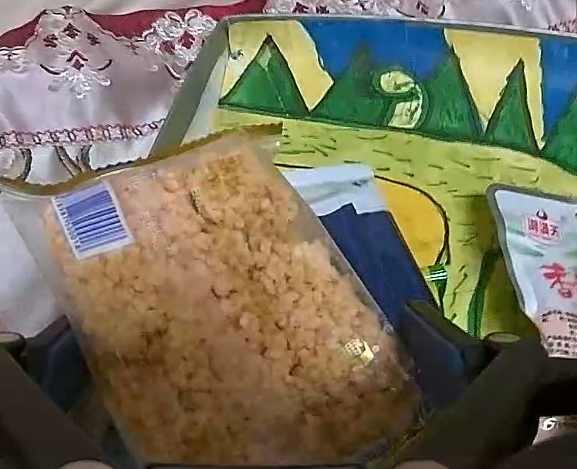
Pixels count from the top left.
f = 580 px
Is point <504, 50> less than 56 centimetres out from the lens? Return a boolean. true
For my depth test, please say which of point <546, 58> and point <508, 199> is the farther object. point <546, 58>
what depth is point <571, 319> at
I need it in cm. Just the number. 19.0
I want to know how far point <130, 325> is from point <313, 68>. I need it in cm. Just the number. 20.9
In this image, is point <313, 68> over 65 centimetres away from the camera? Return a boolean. false
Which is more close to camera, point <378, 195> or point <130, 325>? point <130, 325>
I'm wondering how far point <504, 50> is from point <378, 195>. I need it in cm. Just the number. 11.9
